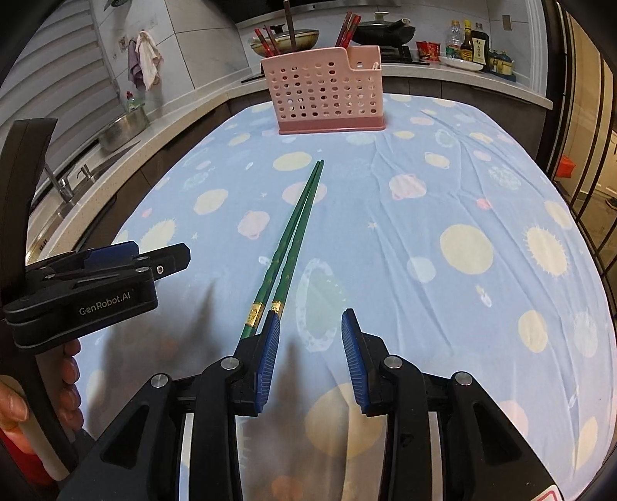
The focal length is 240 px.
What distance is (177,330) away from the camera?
0.561 feet

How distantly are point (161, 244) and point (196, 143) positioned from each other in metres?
0.561

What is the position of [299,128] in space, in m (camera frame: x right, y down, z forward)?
(-0.019, -0.221, 0.363)

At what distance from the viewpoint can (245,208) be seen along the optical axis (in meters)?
0.253

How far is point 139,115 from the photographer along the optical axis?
25.63 inches

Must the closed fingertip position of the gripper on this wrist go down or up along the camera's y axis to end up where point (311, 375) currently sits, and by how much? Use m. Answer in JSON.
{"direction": "down", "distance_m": 0.036}

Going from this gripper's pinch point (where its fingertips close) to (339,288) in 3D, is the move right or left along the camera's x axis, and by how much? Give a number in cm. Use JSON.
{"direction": "right", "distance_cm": 2.0}

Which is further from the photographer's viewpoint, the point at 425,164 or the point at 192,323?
the point at 425,164

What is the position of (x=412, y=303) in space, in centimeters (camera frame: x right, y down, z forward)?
(7.0, 3.1, 15.3)

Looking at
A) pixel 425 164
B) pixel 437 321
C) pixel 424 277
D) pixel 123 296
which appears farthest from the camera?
pixel 425 164

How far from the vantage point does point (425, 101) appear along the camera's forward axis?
40.8 cm

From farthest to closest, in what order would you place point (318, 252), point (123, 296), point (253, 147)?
1. point (253, 147)
2. point (318, 252)
3. point (123, 296)

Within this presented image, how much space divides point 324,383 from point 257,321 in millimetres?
64

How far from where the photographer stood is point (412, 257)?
0.577 ft

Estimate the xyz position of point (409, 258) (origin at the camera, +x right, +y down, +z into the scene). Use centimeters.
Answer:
(7.8, -0.1, 17.6)

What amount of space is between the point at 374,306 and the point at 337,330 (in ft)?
0.098

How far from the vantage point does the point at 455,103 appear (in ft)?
1.310

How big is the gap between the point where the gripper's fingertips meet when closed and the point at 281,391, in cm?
4.9

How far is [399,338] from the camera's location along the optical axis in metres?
0.140

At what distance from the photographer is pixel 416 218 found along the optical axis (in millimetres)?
201

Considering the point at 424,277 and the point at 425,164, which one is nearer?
the point at 424,277

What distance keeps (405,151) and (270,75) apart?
0.790 ft

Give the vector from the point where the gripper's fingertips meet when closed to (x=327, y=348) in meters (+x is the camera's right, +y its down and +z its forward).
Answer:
(0.010, 0.020, 0.016)

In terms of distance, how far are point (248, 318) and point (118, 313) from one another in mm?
95

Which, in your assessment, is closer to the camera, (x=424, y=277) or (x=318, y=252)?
(x=424, y=277)

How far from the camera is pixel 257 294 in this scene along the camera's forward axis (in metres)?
0.176

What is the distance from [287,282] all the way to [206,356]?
0.084 meters
